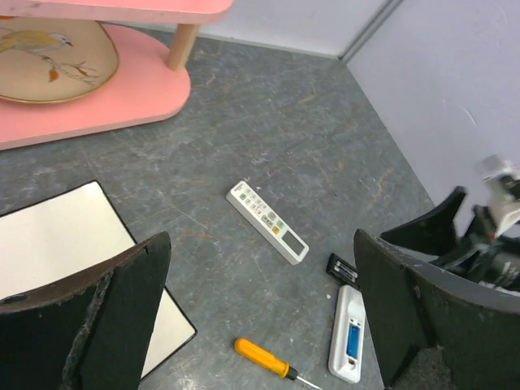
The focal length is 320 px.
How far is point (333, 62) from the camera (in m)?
0.89
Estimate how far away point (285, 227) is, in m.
0.49
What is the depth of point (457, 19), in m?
0.73
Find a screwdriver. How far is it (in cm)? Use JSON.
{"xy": [244, 347], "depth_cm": 37.5}
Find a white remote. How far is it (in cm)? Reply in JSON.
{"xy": [246, 201], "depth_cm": 47.3}
